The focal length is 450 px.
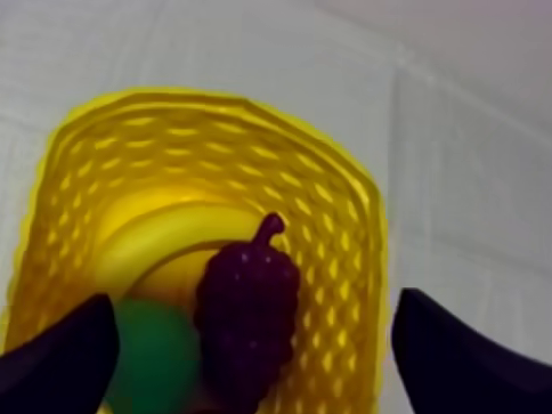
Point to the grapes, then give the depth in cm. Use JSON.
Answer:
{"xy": [243, 310], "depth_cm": 24.6}

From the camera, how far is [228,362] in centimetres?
24.1

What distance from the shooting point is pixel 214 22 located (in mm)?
361

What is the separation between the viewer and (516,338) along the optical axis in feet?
1.156

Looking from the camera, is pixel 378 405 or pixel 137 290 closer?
pixel 378 405

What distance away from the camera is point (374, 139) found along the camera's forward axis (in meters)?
0.371

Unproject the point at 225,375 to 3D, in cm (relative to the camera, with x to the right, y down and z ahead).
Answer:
(-2.9, 9.6, 24.0)

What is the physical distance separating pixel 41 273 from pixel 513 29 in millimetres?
465

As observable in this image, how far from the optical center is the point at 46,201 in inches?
7.09

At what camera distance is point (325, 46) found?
39.0 centimetres

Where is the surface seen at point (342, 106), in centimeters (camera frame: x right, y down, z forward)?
(5.7, -8.6, 37.2)

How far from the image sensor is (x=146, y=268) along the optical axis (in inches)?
10.06

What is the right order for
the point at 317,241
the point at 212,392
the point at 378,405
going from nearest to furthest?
the point at 378,405 < the point at 212,392 < the point at 317,241

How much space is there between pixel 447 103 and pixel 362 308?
278 mm

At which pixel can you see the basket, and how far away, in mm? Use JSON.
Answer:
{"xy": [218, 103], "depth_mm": 221}

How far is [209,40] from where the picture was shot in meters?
0.353

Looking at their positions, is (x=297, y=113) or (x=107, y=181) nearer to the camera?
(x=107, y=181)

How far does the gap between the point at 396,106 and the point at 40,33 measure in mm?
320

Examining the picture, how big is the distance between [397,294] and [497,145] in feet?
0.711
